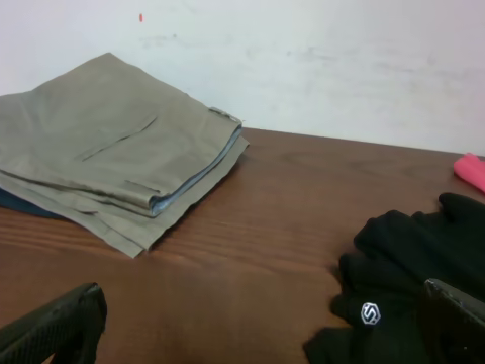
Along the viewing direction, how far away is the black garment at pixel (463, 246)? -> 0.365 m
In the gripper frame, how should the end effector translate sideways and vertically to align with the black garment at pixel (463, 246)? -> Right by 0.226 m and down by 0.152 m
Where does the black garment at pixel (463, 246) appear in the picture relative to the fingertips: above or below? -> Above
